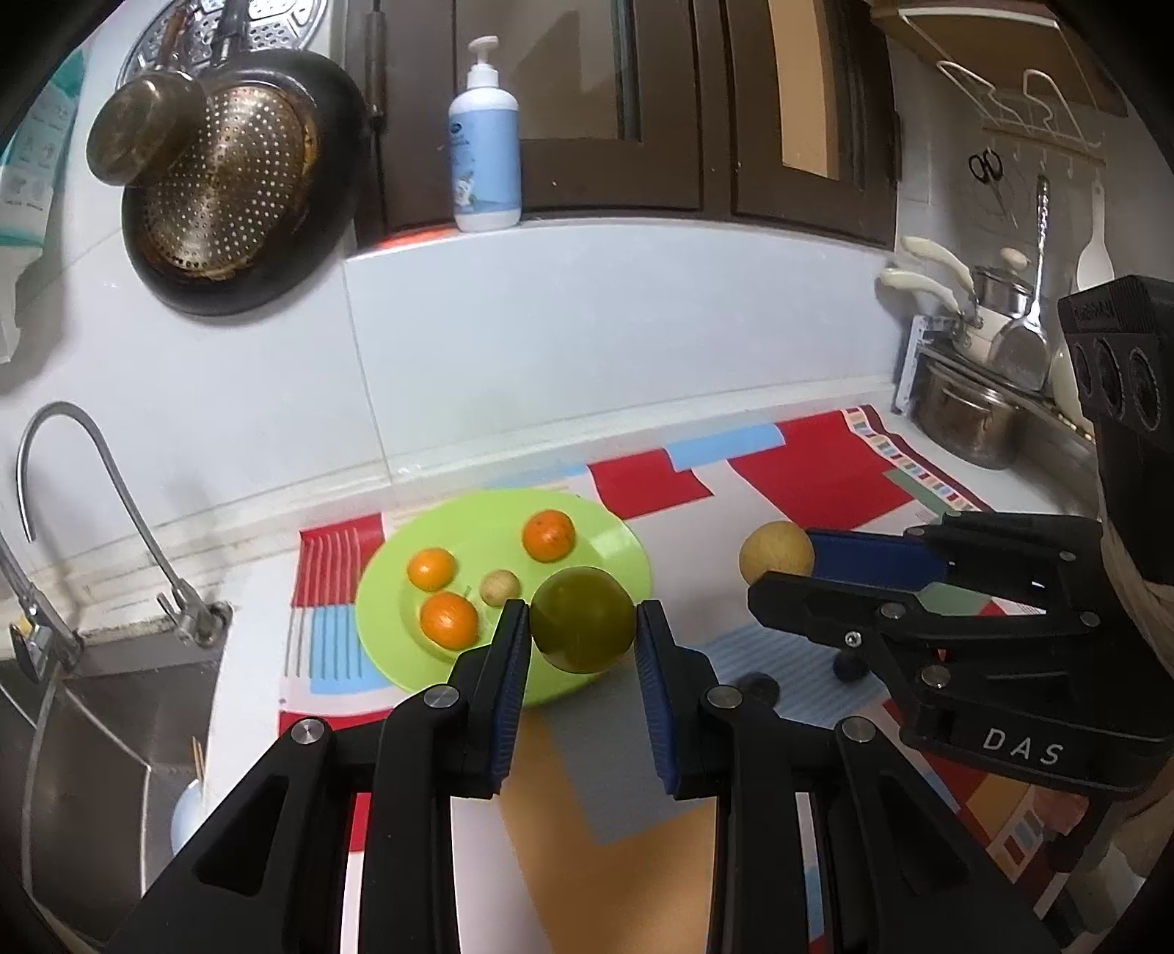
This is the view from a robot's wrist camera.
> With only leftward moves allowed in the camera's view, which of the green fruit located at [580, 614] or the tan fruit located at [780, 548] should be moved to close the gap between them?
a: the tan fruit
b: the green fruit
a
> When shrinking the frame from the left edge only, which survives the crop longest, the green fruit located at [580, 614] or the tan fruit located at [780, 548]?
a: the tan fruit
b: the green fruit
a
